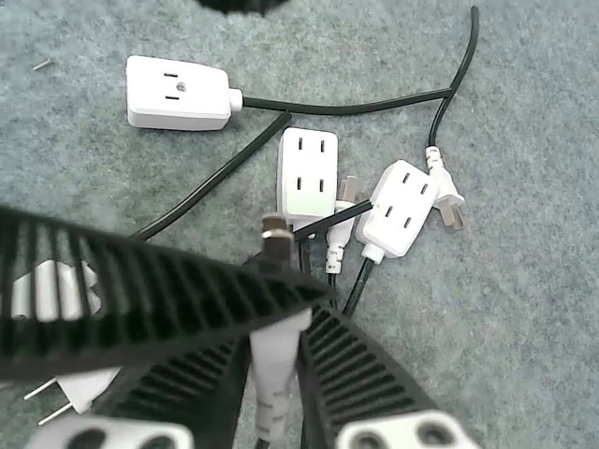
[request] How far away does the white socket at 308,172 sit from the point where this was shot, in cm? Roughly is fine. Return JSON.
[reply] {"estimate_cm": 22}
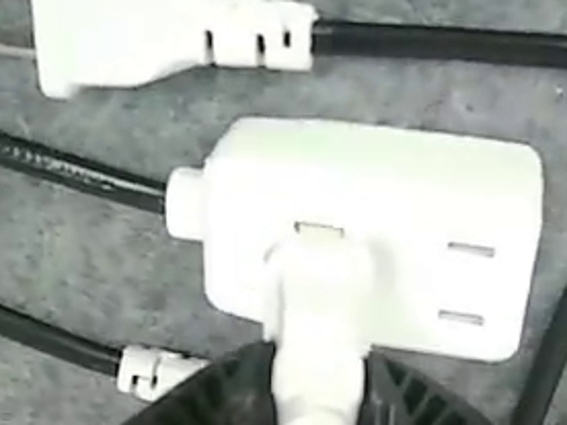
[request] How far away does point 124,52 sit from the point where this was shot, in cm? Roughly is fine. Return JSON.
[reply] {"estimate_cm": 14}
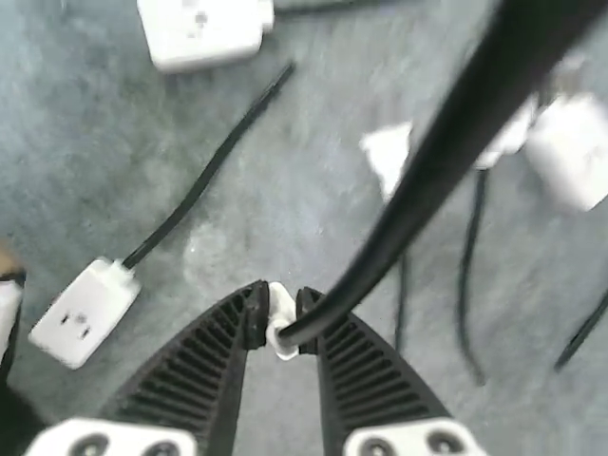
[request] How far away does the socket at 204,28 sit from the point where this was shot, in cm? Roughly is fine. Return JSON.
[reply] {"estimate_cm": 19}
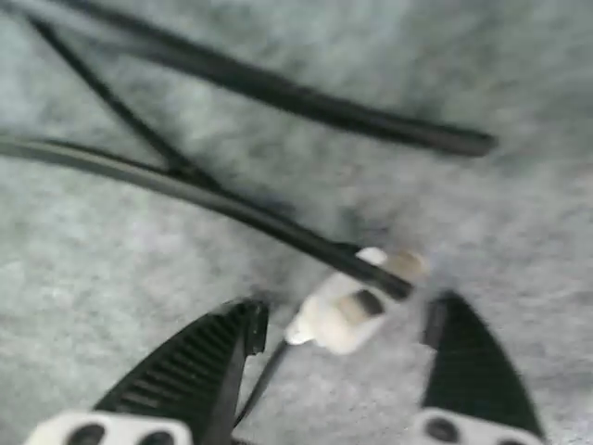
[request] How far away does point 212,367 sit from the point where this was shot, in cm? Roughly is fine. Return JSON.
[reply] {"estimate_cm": 9}
